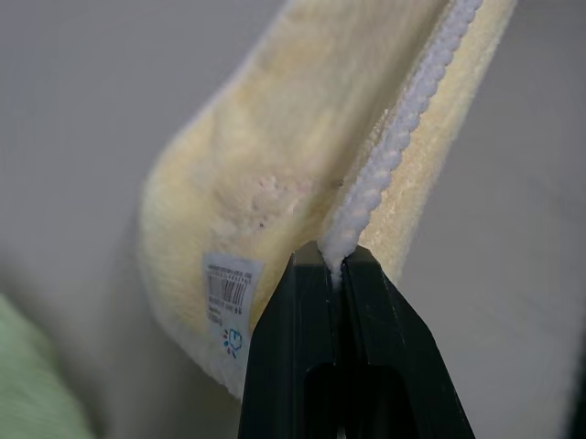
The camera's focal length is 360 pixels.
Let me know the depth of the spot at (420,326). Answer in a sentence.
The spot at (420,326) appears at a camera distance of 2.6 inches.
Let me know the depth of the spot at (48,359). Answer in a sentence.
The spot at (48,359) appears at a camera distance of 6.6 inches.
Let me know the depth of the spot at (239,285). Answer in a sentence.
The spot at (239,285) appears at a camera distance of 4.3 inches.
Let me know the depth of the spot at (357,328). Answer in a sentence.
The spot at (357,328) appears at a camera distance of 2.6 inches.
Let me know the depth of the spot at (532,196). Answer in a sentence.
The spot at (532,196) appears at a camera distance of 7.3 inches.
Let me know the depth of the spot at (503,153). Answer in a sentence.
The spot at (503,153) appears at a camera distance of 7.7 inches.
